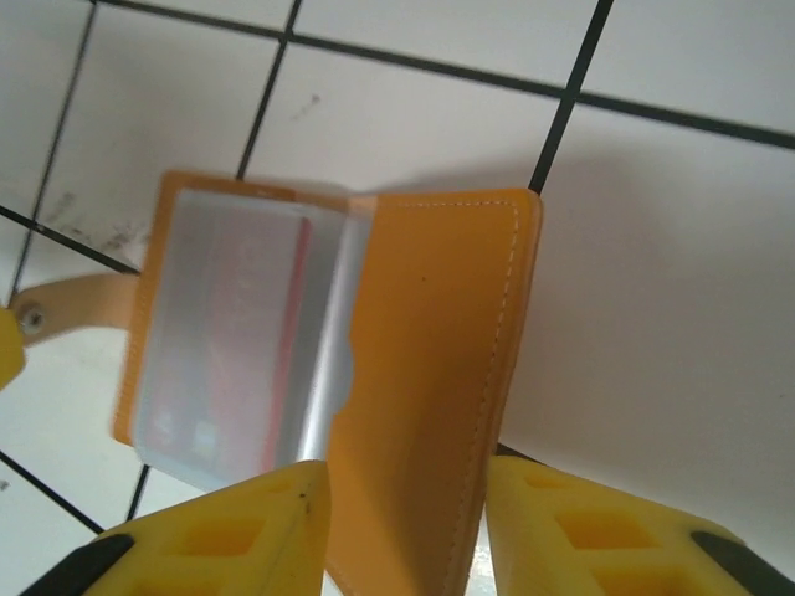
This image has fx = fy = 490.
Input: What's the forward offset of the red card near [255, 316] from the fingertips along the tool axis in inches? Just the number.
Output: 2.6
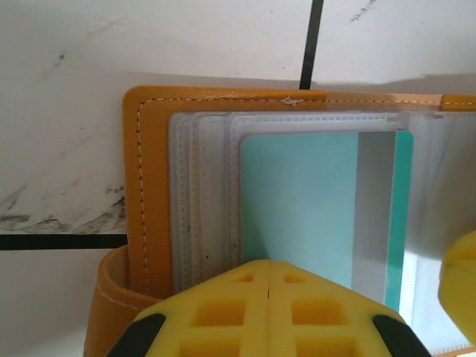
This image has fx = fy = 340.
Input: What's the forward offset of the teal card near [300, 195] from the fingertips along the tool axis in inches? Just the number.
Output: 0.5
